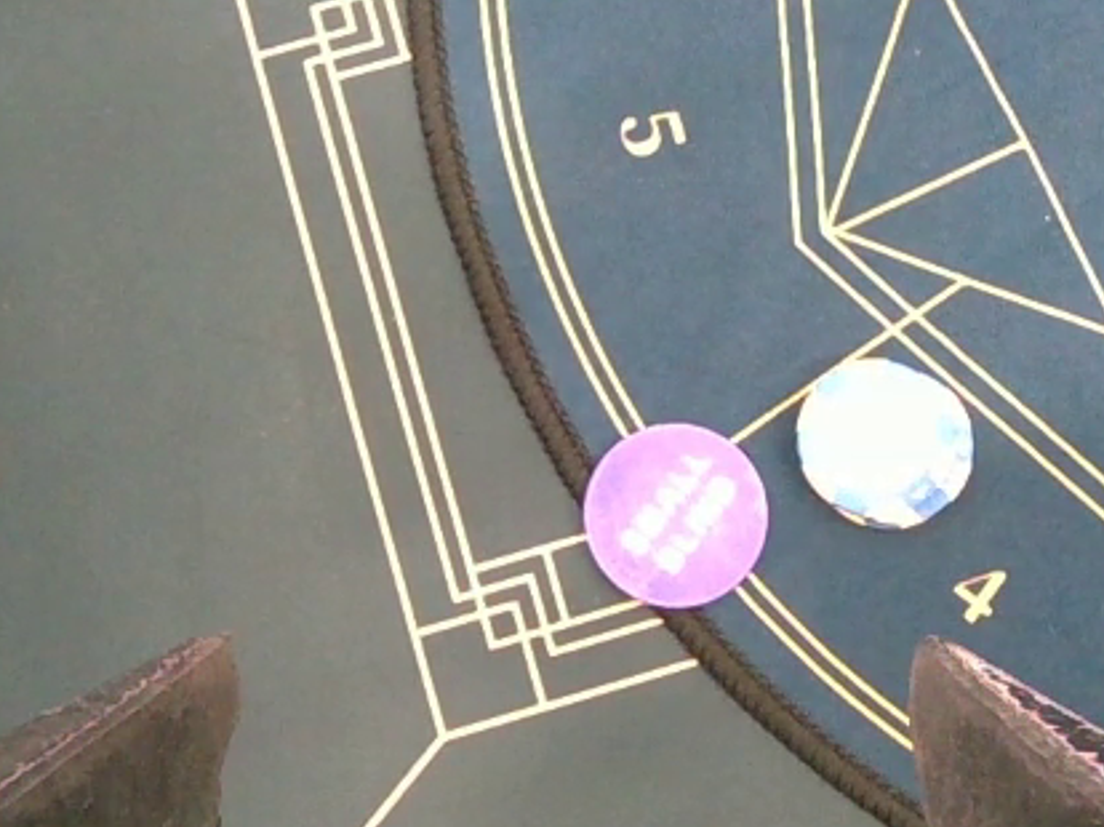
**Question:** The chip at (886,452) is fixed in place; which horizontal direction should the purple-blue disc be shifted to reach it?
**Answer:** right

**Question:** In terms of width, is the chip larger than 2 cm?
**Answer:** yep

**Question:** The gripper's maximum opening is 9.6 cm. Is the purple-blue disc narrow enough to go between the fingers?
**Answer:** yep

